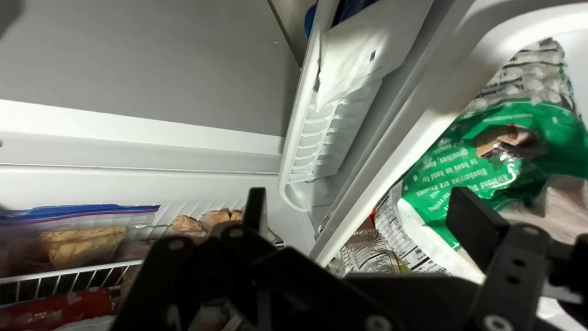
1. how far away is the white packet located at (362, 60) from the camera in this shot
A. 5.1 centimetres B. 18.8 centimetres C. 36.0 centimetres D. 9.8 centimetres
C. 36.0 centimetres
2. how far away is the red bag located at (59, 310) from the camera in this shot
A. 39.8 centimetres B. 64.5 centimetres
B. 64.5 centimetres
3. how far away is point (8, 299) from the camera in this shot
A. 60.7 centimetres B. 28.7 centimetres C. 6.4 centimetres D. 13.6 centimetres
A. 60.7 centimetres
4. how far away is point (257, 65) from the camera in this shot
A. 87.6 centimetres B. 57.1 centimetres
A. 87.6 centimetres
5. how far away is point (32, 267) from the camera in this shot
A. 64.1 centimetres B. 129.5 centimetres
A. 64.1 centimetres
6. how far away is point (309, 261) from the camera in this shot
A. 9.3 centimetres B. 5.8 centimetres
A. 9.3 centimetres
